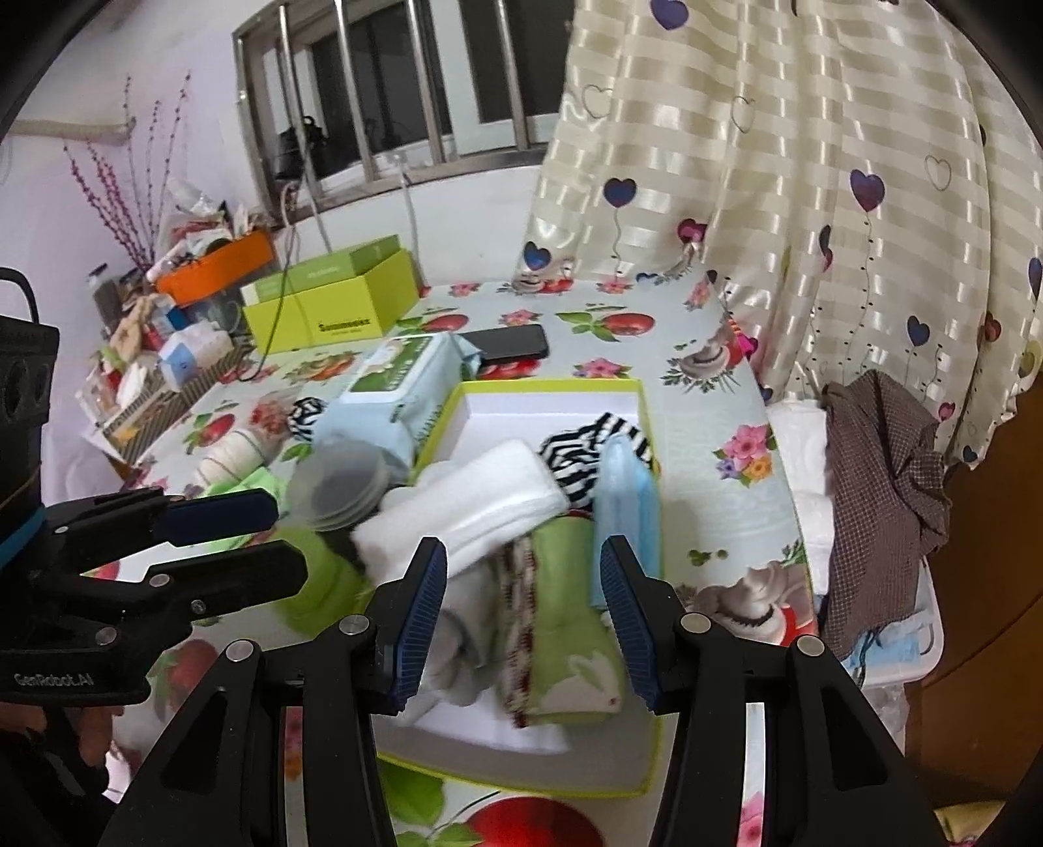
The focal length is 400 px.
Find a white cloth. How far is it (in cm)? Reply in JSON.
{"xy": [798, 421], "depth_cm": 46.2}
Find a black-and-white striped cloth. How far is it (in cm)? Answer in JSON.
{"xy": [570, 454], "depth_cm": 25.4}
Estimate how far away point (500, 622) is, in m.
0.173
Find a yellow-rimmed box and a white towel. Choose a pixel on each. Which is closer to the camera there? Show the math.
Yellow-rimmed box: at (476, 745), depth ~ 15.1 cm
White towel: at (501, 495), depth ~ 19.4 cm
Compare the depths: 15.1 < 19.4
Closer: yellow-rimmed box
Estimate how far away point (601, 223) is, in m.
0.483
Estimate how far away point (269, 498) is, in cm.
14.9
